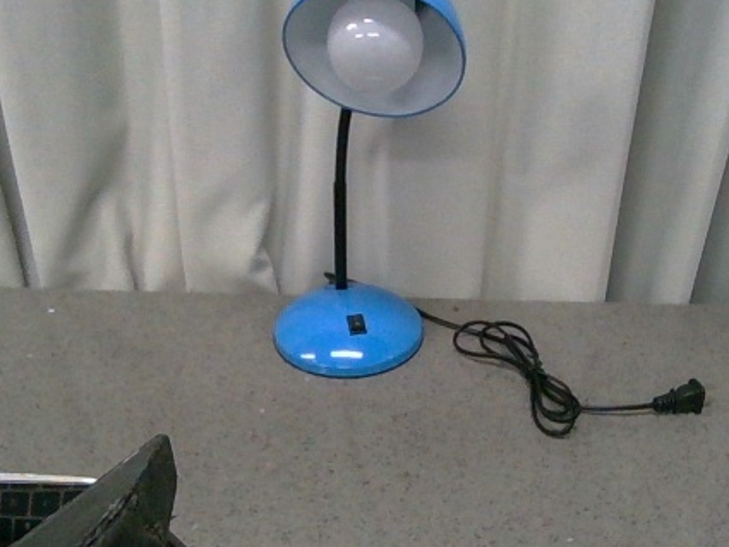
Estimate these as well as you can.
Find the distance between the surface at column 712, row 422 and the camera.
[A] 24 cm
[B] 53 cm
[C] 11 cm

B

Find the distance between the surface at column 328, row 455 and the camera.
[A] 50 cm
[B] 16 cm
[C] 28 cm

A

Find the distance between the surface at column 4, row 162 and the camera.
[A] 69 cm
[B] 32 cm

A

